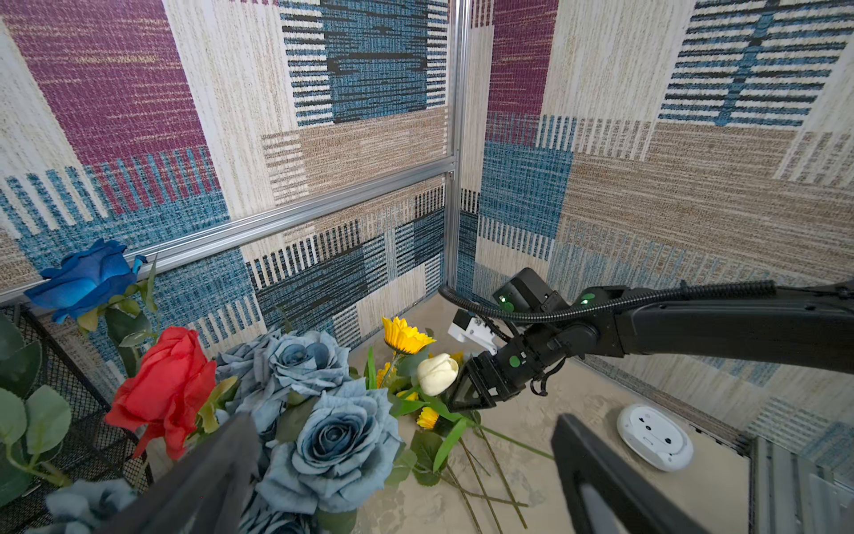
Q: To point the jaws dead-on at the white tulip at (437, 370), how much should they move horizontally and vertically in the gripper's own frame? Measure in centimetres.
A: right: 2.5 cm and down: 15.0 cm
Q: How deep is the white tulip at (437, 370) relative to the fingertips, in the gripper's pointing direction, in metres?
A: ~0.168 m
